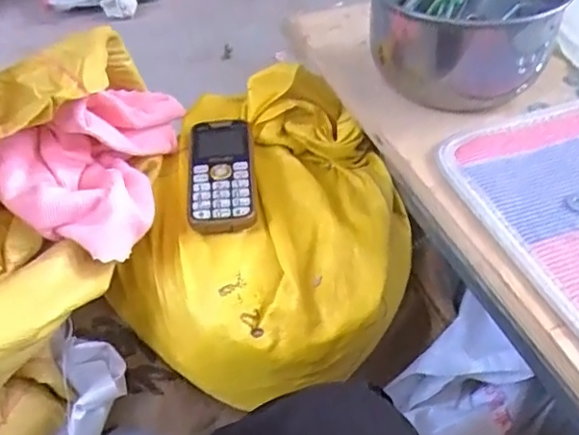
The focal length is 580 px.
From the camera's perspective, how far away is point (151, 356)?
53.7 cm

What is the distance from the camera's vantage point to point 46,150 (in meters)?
0.482

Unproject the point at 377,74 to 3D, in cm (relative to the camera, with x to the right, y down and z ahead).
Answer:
(8.4, -13.6, 55.1)

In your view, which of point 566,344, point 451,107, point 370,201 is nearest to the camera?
point 566,344

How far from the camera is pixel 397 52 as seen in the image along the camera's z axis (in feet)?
1.743

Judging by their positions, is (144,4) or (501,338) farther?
(144,4)

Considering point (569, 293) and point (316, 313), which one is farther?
point (316, 313)

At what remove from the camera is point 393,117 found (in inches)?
20.39

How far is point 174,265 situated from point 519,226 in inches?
10.78

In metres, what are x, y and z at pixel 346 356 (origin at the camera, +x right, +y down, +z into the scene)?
(0.049, 0.119, 0.495)

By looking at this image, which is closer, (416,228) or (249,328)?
(249,328)

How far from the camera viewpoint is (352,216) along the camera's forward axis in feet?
1.773

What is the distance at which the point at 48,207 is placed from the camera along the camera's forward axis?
0.452 meters

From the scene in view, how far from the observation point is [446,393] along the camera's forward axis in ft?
2.007

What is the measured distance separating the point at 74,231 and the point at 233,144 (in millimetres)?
163

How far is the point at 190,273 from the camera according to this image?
1.577ft

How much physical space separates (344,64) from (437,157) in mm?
201

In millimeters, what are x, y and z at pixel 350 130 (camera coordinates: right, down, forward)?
(61, -87, 575)

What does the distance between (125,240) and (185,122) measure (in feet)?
0.574

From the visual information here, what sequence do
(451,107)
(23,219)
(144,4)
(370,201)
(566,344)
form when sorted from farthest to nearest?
(144,4), (370,201), (451,107), (23,219), (566,344)

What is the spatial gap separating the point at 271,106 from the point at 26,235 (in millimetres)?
269

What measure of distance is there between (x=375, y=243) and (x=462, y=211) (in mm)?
111

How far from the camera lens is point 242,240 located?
1.629 ft
